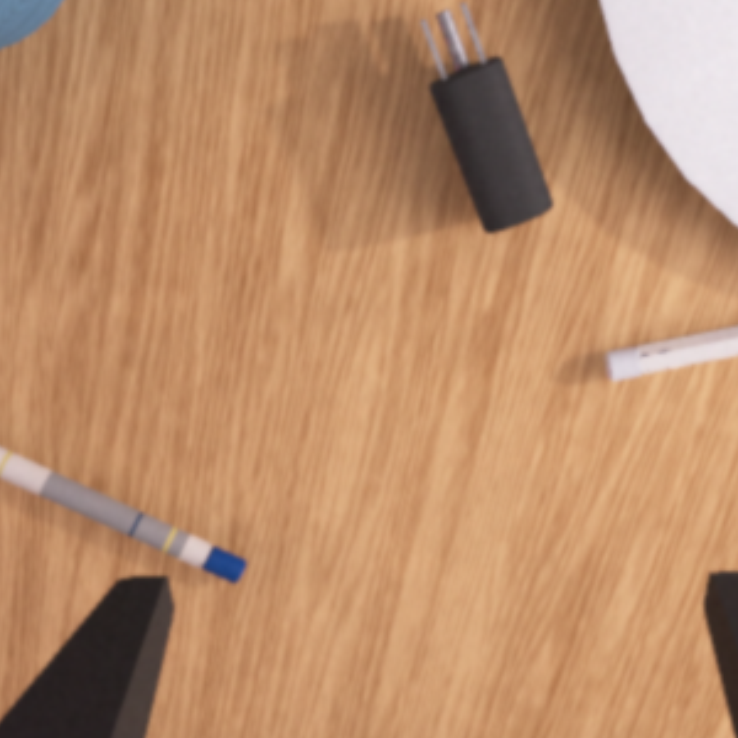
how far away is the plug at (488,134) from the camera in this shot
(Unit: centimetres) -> 32.8 cm.
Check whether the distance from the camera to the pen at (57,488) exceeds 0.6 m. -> No.
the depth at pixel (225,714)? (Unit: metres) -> 0.432 m.
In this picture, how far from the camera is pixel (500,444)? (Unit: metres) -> 0.390 m.
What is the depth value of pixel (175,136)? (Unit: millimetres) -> 362 mm.
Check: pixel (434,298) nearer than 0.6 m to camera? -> Yes.
